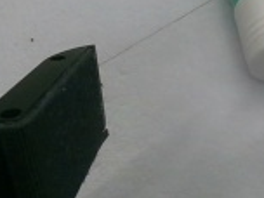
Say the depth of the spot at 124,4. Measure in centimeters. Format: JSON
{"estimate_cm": 16}
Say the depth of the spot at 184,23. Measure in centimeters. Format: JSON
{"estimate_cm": 15}
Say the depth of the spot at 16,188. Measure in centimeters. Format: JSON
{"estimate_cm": 8}
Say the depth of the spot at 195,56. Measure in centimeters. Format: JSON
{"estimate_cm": 14}
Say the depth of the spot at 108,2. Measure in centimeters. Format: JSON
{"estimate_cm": 16}
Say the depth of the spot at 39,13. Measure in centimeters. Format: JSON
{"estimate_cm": 17}
